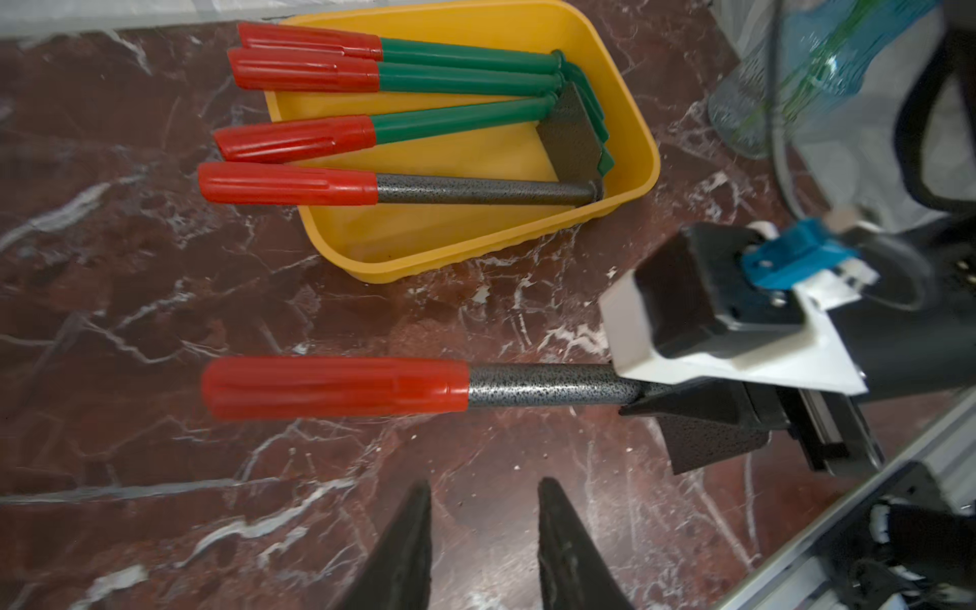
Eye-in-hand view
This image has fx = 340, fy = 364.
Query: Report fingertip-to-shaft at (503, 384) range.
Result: 80mm
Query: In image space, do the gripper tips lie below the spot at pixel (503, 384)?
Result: yes
